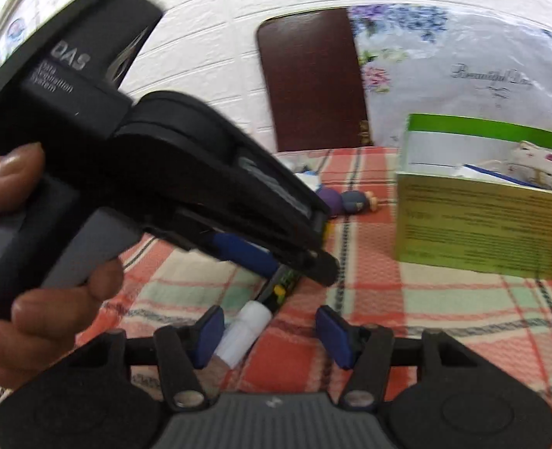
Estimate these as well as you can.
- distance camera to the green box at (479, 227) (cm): 15.0
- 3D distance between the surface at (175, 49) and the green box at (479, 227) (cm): 57.7
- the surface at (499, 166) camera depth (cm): 27.5
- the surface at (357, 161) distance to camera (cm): 38.3
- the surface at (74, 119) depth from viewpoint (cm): 6.7
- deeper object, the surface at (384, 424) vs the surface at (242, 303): surface at (242, 303)
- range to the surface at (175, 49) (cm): 47.3
